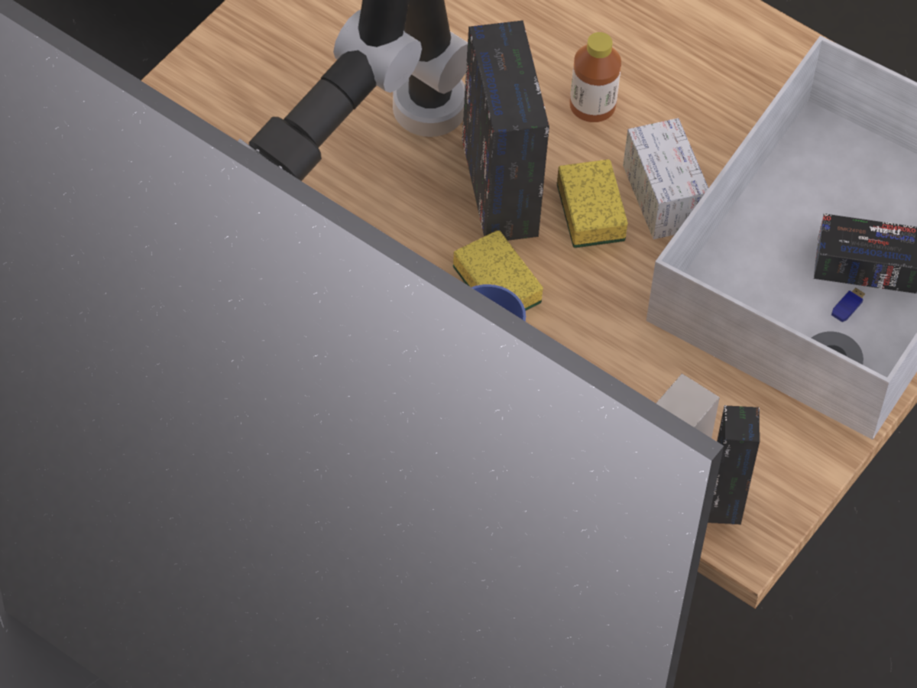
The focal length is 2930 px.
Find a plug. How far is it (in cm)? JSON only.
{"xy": [847, 305], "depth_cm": 344.8}
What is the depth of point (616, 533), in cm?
286.2
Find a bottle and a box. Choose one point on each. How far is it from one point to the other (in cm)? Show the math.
Bottle: at (595, 79), depth: about 353.2 cm
Box: at (504, 130), depth: about 331.6 cm
Offset in the image plane: about 13.6 cm
Depth offset = 353.2 - 331.6 = 21.6 cm
Distance = sqrt(offset in the image plane^2 + depth offset^2) = sqrt(13.6^2 + 21.6^2) = 25.5 cm
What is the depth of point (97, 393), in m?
3.417
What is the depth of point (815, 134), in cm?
359.8
